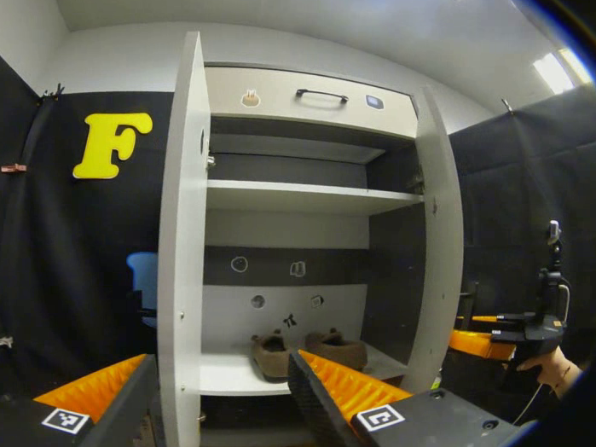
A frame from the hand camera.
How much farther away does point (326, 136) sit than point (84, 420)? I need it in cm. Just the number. 61.6
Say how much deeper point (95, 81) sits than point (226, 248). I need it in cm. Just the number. 12.3
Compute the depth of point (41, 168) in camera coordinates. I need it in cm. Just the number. 65.4
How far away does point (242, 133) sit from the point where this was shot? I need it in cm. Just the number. 62.5
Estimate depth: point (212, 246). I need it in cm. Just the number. 73.7
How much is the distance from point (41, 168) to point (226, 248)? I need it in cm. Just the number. 80.0
